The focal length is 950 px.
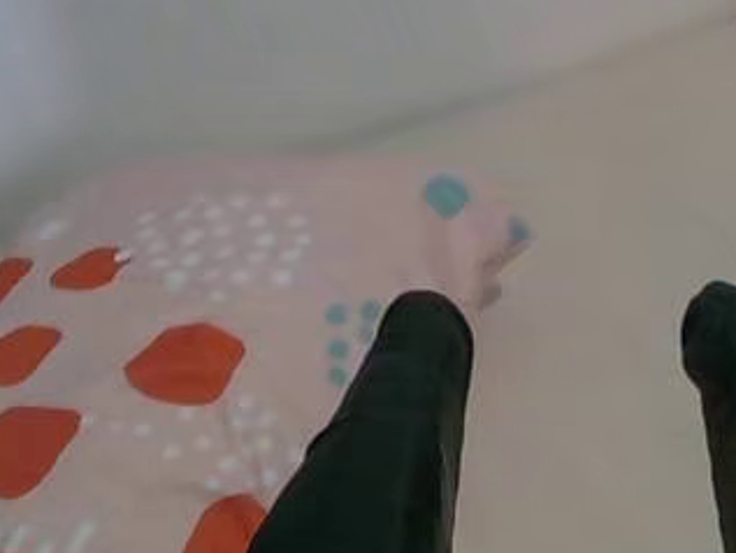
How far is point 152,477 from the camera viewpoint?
49.2cm

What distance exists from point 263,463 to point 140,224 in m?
0.213

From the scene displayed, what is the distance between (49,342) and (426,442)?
0.519 m

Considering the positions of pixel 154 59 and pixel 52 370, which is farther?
pixel 154 59

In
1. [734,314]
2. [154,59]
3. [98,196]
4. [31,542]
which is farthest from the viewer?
[154,59]

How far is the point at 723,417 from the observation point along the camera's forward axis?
9.2 cm

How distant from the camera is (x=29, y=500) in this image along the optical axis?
483 millimetres

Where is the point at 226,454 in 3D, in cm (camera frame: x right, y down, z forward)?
(-6.9, 8.7, 50.4)

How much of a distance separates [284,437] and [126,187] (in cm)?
26.0

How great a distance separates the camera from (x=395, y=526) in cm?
7.3

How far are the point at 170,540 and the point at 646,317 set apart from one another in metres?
0.416

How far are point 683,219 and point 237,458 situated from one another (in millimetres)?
487

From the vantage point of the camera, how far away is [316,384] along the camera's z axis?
0.549m

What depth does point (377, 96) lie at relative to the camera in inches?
38.87

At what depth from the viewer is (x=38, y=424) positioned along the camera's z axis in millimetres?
517

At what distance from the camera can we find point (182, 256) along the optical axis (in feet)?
2.014

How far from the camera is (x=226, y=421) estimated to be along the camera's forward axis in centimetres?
51.7

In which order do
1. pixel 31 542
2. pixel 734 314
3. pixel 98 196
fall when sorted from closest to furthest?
1. pixel 734 314
2. pixel 31 542
3. pixel 98 196

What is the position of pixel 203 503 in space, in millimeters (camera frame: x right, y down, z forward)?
(-77, 106, 486)

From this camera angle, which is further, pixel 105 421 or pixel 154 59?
pixel 154 59

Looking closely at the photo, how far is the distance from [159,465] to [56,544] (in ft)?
0.181

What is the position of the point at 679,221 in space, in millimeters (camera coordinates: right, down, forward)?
(276, -47, 822)

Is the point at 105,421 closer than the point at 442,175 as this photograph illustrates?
Yes
